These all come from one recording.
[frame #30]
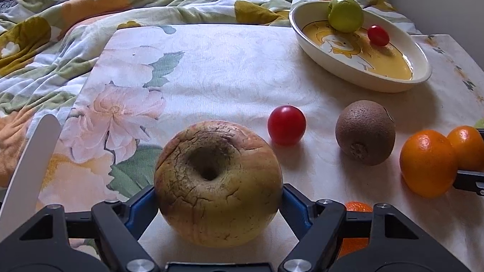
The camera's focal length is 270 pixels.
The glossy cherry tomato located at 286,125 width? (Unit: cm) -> About 3.1 cm
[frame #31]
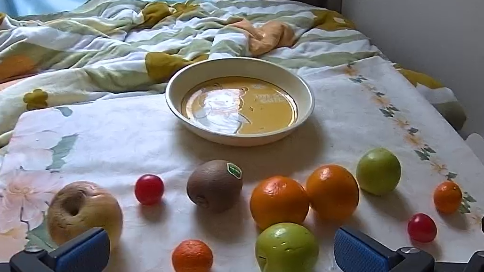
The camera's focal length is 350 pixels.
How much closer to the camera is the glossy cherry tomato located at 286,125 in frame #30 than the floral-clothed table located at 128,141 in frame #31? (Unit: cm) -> 23.3 cm
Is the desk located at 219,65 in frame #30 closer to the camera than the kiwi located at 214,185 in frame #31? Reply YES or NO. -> YES
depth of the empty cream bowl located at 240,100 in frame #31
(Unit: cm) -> About 48.9 cm
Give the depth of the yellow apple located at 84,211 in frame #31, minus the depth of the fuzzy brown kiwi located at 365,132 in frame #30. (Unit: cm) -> 9.9 cm
